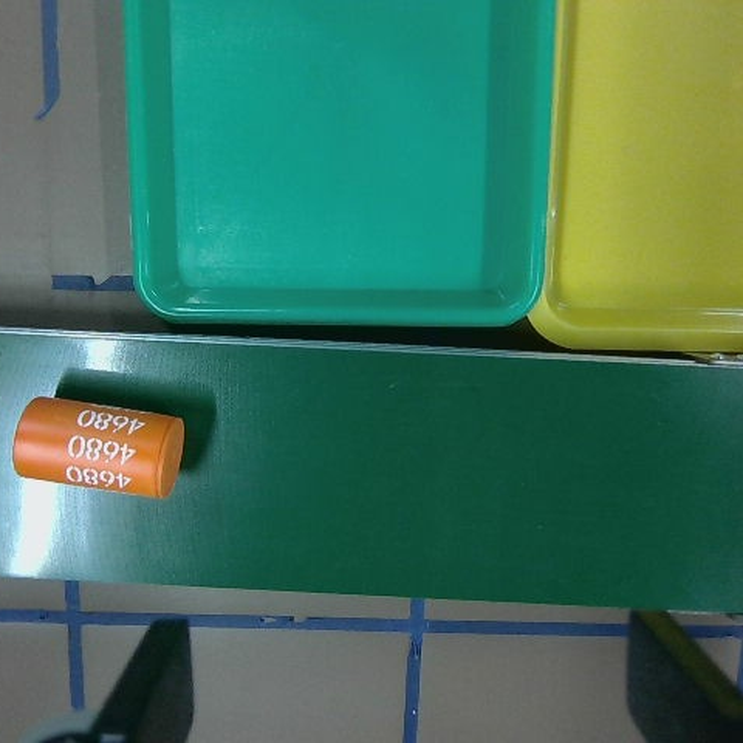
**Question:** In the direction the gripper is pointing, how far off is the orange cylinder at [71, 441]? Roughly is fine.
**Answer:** around 23 cm

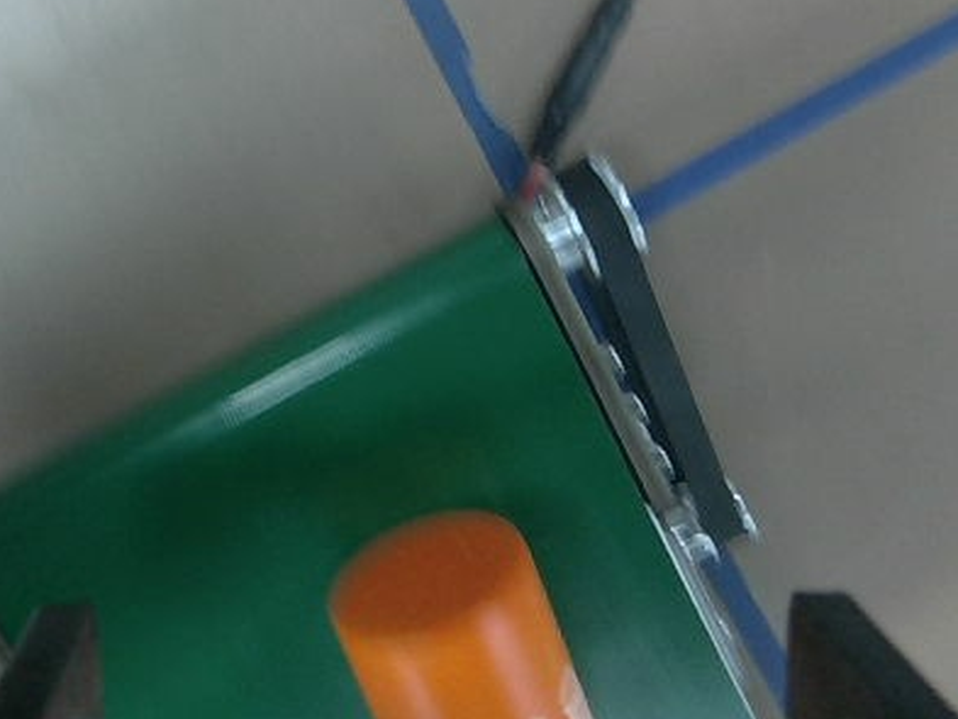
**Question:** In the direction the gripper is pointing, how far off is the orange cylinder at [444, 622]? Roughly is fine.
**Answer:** around 8 cm

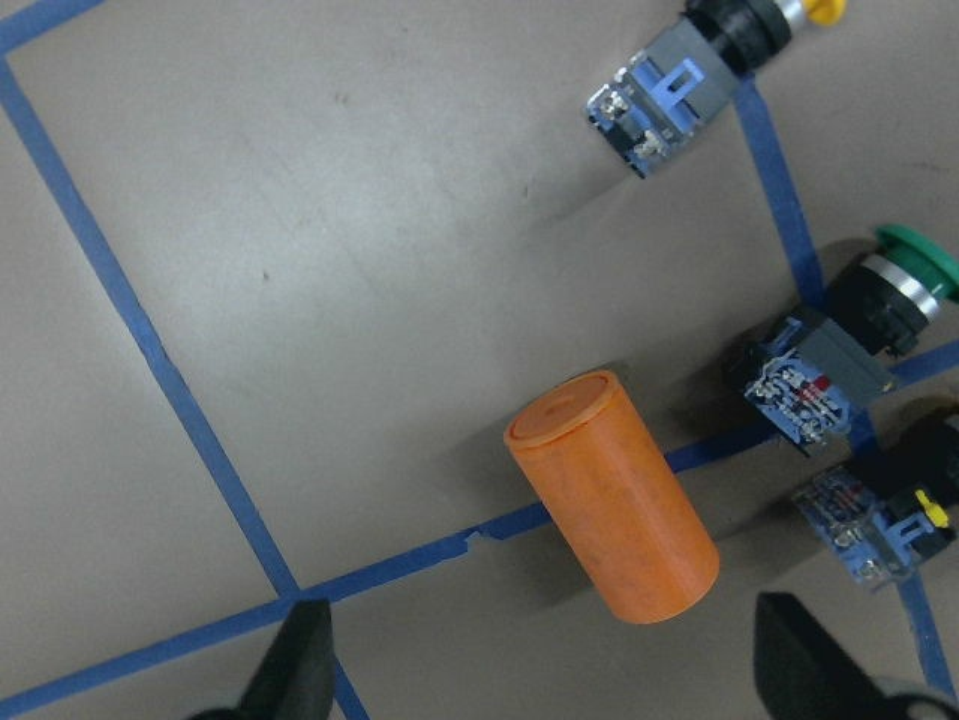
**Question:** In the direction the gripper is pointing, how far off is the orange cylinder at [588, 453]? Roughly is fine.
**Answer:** around 7 cm

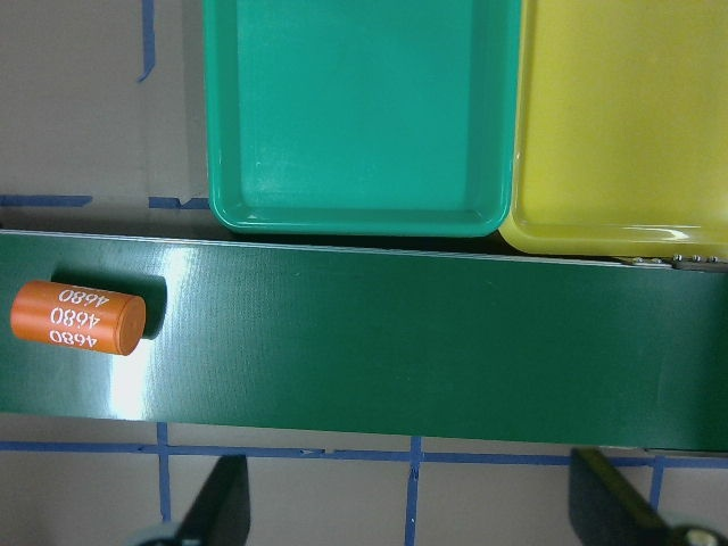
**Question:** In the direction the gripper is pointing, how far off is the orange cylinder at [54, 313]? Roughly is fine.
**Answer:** around 23 cm

